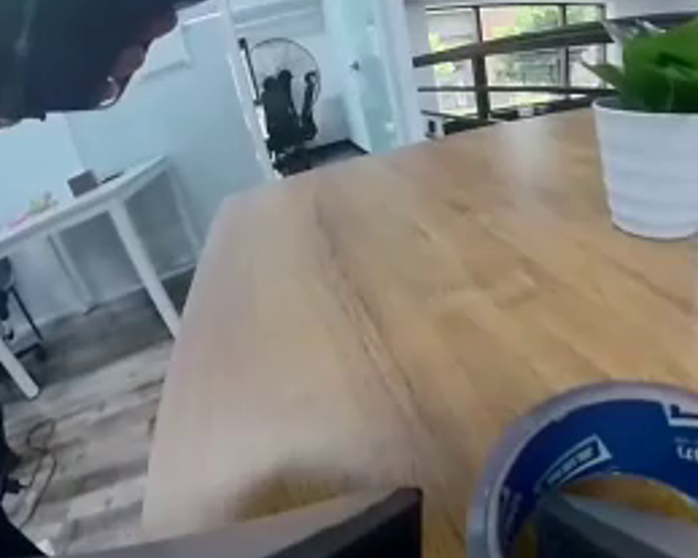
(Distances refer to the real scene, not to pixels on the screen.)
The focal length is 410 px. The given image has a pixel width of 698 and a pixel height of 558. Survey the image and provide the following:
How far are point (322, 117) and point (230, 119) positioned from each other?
287.6 cm

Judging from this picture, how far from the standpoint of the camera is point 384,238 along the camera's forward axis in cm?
37.1

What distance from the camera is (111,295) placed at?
2.915m

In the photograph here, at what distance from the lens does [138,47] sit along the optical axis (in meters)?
0.183

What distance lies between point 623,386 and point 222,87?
2.824 meters

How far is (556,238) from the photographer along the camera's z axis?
0.286 meters

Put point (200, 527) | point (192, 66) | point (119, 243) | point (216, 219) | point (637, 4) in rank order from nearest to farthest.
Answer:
point (200, 527), point (216, 219), point (192, 66), point (119, 243), point (637, 4)

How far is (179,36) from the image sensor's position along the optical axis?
7.643 feet

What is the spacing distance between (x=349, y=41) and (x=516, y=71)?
2.924 meters

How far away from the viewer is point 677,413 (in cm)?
9.2

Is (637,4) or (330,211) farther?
(637,4)

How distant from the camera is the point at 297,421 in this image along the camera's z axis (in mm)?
204

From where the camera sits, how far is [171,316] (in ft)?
6.489

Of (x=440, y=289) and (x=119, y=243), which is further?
(x=119, y=243)

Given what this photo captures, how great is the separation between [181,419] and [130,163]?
9.133 ft

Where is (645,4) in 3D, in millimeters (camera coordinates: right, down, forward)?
(4027, -4253, 4319)

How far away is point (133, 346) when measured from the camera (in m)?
2.168

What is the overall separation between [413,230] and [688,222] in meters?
0.234

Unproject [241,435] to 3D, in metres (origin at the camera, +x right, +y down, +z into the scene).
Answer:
(-0.058, 0.078, 0.208)

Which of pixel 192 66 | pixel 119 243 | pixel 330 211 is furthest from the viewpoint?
pixel 119 243

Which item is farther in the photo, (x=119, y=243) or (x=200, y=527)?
(x=119, y=243)

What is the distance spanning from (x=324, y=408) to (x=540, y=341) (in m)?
0.118

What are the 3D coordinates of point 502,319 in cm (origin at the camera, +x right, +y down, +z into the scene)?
(8.8, 2.3, 22.2)
